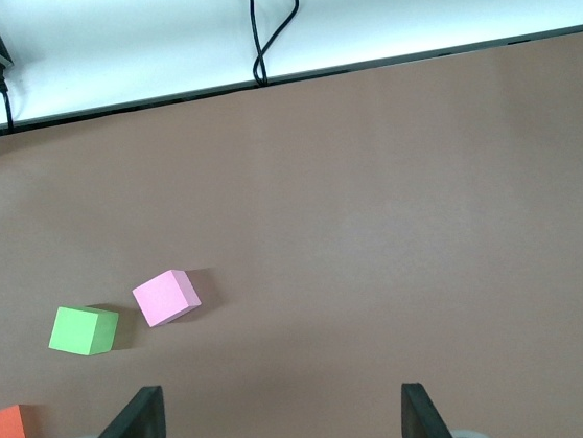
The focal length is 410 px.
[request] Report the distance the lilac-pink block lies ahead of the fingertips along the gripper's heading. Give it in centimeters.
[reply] 39.8
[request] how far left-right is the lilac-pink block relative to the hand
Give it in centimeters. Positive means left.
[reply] 18.8
